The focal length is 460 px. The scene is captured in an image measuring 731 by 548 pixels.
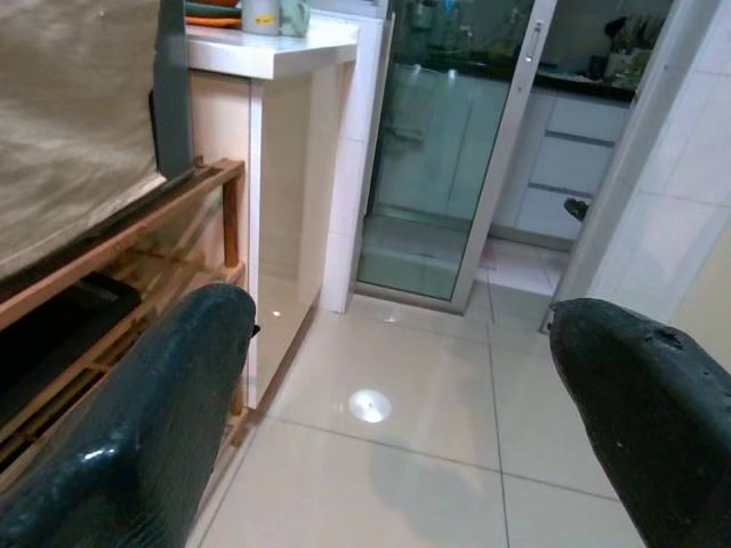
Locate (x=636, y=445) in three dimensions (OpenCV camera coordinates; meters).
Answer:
(0.044, 0.028, 0.075)

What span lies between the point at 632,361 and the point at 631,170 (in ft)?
4.033

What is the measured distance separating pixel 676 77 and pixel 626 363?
1213 mm

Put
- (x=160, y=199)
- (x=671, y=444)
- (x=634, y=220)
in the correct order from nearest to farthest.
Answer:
(x=671, y=444), (x=160, y=199), (x=634, y=220)

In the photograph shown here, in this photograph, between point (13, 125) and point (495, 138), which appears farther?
point (495, 138)

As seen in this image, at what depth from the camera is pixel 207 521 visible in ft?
2.742

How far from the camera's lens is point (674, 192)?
1065 millimetres

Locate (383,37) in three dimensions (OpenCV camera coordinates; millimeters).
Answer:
(43, -549, 1079)

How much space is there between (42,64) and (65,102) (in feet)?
0.111

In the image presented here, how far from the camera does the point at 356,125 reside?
114.0cm

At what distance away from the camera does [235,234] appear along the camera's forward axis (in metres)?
0.760

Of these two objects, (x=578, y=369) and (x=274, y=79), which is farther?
(x=274, y=79)

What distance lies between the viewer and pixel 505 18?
111.4 centimetres

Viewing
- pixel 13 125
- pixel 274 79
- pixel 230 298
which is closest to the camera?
pixel 230 298

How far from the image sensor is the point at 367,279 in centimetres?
149.6

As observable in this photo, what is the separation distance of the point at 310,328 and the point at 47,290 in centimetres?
94.0

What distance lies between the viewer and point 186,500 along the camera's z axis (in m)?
0.073

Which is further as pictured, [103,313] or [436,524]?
[436,524]

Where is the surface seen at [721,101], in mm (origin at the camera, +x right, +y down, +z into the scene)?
(755, -360, 973)

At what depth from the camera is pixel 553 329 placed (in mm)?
101

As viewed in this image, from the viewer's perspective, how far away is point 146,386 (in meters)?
0.062

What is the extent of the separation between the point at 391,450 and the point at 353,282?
0.577m

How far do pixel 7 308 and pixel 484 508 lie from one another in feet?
2.876
